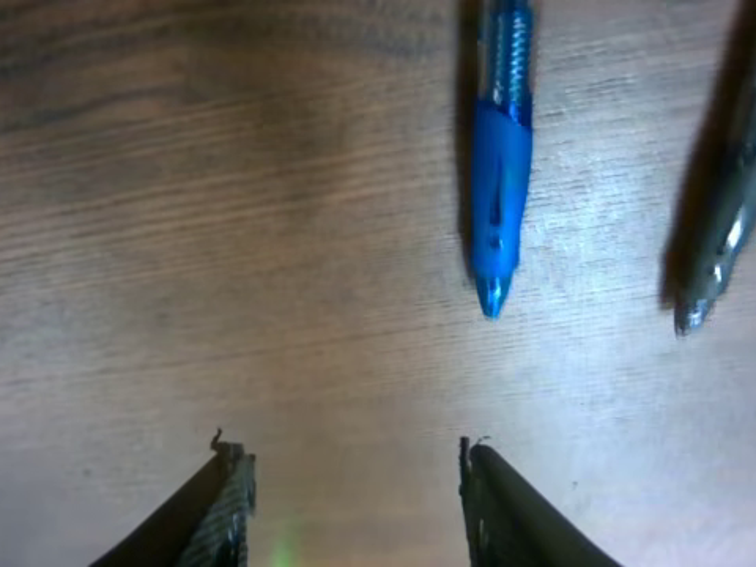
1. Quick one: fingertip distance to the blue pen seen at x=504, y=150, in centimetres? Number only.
6.7
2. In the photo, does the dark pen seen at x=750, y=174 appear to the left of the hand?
No
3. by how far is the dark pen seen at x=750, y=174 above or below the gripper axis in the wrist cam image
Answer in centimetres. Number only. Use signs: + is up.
4.8
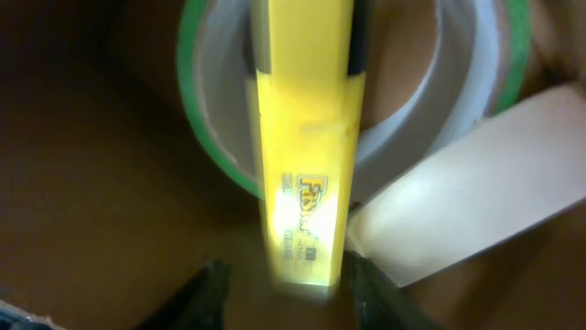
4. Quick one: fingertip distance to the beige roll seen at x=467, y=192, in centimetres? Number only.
5.7
